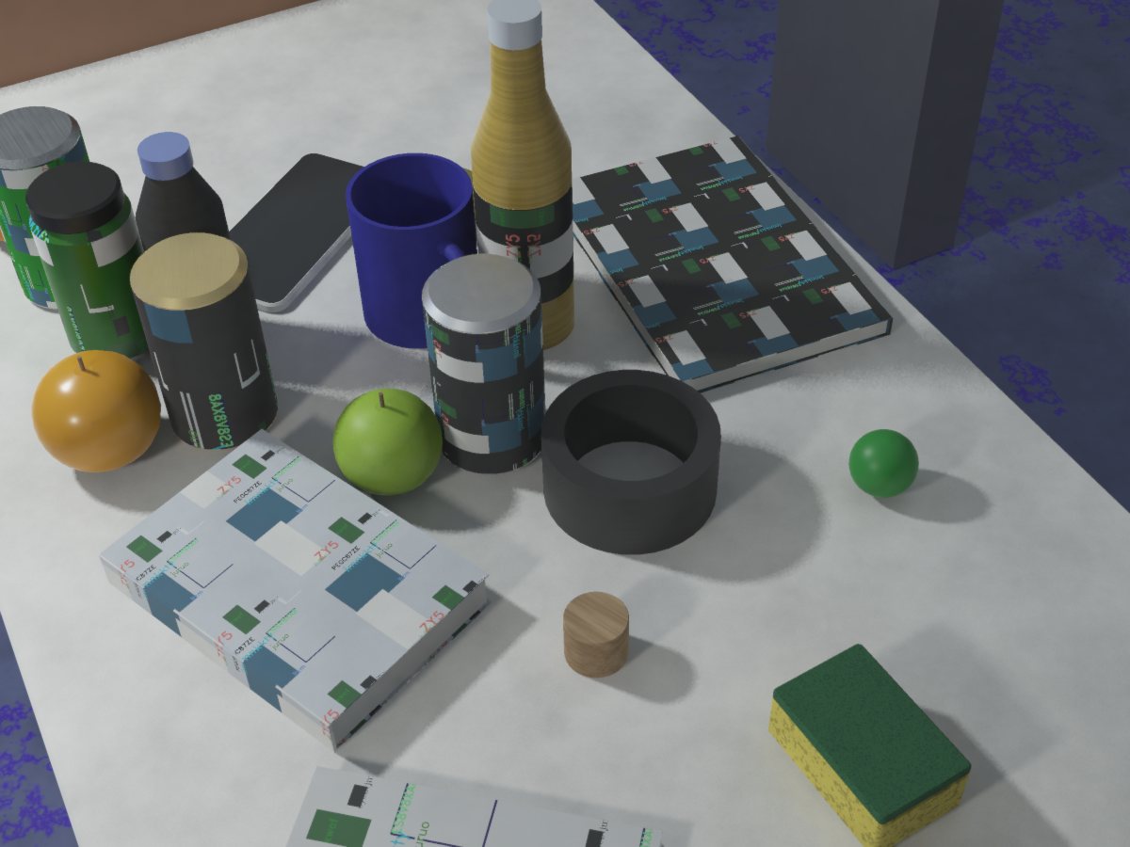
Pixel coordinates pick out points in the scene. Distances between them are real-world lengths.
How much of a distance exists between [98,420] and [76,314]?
0.109m

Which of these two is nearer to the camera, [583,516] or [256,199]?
[583,516]

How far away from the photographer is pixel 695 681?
81.3cm

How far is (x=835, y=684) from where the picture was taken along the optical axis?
766mm

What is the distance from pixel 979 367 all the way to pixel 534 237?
117.4 cm

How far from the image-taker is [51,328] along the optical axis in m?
1.018

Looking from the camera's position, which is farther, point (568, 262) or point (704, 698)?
point (568, 262)

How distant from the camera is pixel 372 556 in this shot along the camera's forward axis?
2.770 feet

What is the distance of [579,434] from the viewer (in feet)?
2.990

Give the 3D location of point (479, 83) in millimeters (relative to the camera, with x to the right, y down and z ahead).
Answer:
(-67, -268, 1211)

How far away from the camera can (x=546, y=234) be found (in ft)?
3.048

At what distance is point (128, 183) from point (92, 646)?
0.420 metres

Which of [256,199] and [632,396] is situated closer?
[632,396]

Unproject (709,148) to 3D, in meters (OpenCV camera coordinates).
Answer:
(0.105, -0.200, 1.120)

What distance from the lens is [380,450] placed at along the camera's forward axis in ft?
2.849

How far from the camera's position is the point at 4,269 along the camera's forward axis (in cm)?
106.2

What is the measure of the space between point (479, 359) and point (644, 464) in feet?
0.445
